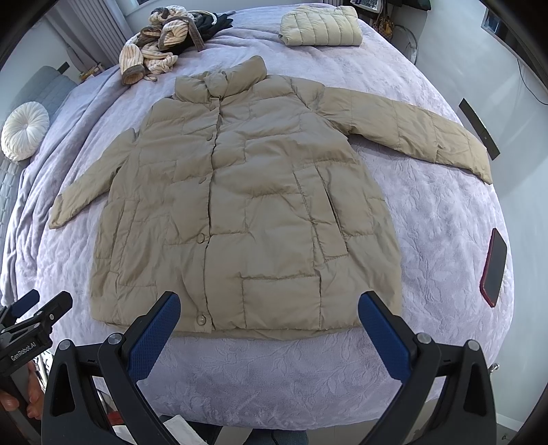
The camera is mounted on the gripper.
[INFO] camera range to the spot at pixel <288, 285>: 26 centimeters.
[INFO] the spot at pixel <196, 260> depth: 29 centimeters.
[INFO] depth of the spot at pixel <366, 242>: 26 centimeters.
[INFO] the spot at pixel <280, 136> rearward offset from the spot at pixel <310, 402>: 11 centimeters.
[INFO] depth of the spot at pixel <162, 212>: 33 centimeters.
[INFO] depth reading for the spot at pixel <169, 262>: 30 centimeters.
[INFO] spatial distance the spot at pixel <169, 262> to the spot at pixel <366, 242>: 29 centimeters.
